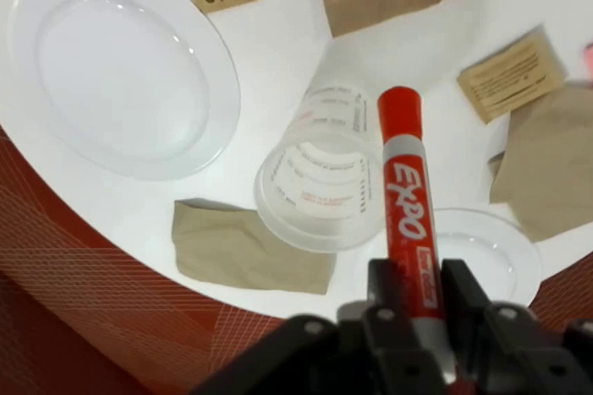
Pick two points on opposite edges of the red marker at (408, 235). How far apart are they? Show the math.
Physical size ≈ 1.6 cm
Endpoints: (387, 238), (434, 233)
Size in the image = √((434 − 387)² + (238 − 233)²) = 47 px
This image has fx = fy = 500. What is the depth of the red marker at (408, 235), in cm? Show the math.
Distance = focal length × physical size / size in the image = 500 × 1.6 / 47 = 17.0 cm
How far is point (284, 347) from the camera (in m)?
0.112
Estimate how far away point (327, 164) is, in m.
0.411
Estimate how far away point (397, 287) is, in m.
0.146
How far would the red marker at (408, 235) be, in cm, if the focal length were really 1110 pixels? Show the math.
Distance = focal length × physical size / size in the image = 1110 × 1.6 / 47 = 37.8 cm
